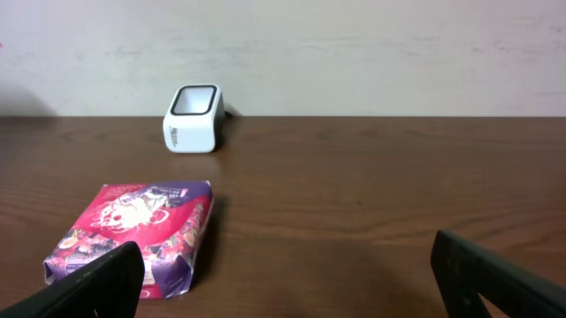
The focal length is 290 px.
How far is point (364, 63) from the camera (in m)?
0.54
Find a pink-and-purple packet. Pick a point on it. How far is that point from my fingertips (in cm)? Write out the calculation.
Where the fingertips would meet: at (279, 263), depth ≈ 9.5 cm
Pink-and-purple packet: at (154, 215), depth ≈ 28.2 cm
Forward = object depth − fingertip depth = 28.2 − 9.5 = 18.7 cm
Right of the fingertips ≈ -12.4 cm
Down from the fingertips ≈ 2.2 cm
Distance = √(forward² + right² + down²) = √(18.7² + (-12.4)² + 2.2²) = 22.5 cm
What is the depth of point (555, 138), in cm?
48.1
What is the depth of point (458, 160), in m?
0.44
